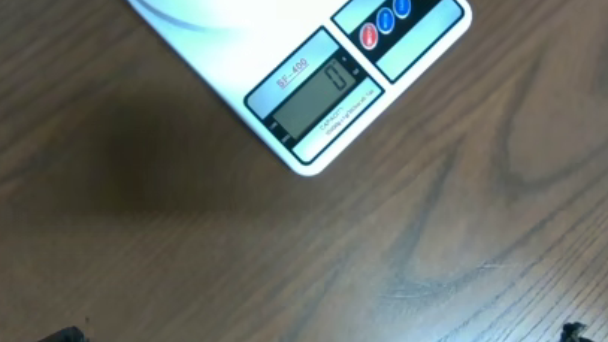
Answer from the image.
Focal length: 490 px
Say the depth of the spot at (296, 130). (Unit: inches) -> 11.4 inches
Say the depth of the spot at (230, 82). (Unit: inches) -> 11.4 inches
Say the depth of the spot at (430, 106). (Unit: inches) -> 12.1 inches
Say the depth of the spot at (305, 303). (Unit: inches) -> 11.4 inches
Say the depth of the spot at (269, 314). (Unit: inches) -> 11.4 inches
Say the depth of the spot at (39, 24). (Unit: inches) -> 12.8 inches
